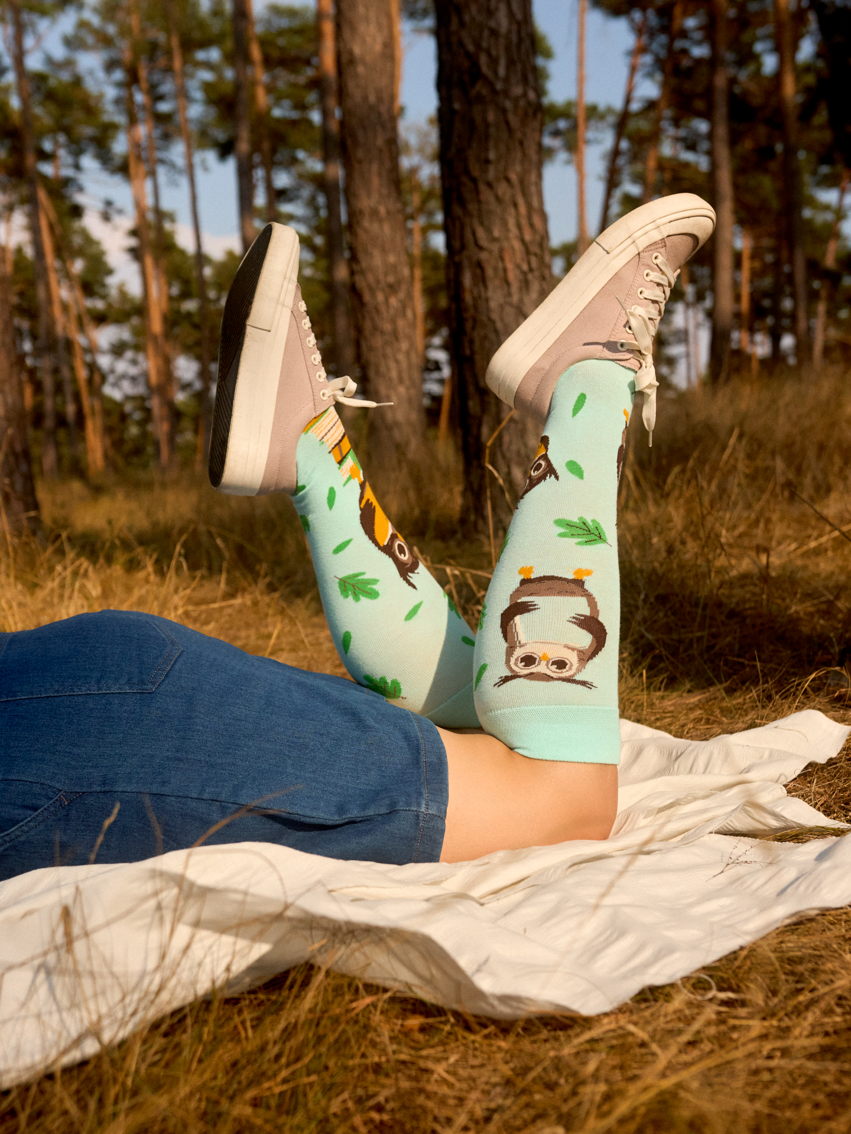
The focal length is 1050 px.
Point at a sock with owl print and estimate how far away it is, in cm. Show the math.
Position in the image: (559, 582)
Opposite edges: (539, 755), (594, 361)
Size in the image = √((594 - 539)² + (755 - 361)²) = 398 px
Physical size ≈ 34.3 cm
Depth = focal length × physical size / size in the image = 1050 × 34.3 / 398 = 90.5 cm
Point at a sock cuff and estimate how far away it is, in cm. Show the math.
Position in the image: (558, 732)
Opposite edges: (482, 723), (620, 738)
Size in the image = √((620 - 482)² + (738 - 723)²) = 139 px
Physical size ≈ 11.3 cm
Depth = focal length × physical size / size in the image = 1050 × 11.3 / 139 = 85.4 cm
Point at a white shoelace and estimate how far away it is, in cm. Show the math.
Position in the image: (647, 333)
Opposite edges: (649, 442), (656, 252)
Size in the image = √((656 - 649)² + (442 - 252)²) = 190 px
Physical size ≈ 19.3 cm
Depth = focal length × physical size / size in the image = 1050 × 19.3 / 190 = 106.7 cm
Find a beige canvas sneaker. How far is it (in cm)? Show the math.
Position in the image: (268, 371)
Opposite edges: (259, 494), (279, 226)
Size in the image = √((279 - 259)² + (494 - 226)²) = 269 px
Physical size ≈ 25.9 cm
Depth = focal length × physical size / size in the image = 1050 × 25.9 / 269 = 101.1 cm
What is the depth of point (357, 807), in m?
0.807
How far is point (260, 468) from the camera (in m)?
0.991
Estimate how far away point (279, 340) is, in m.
1.018
